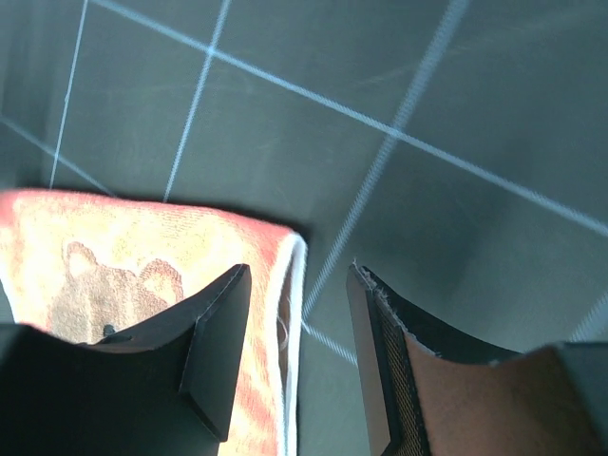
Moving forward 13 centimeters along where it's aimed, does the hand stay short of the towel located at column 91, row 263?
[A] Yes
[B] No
B
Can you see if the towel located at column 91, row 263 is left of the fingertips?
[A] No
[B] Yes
B
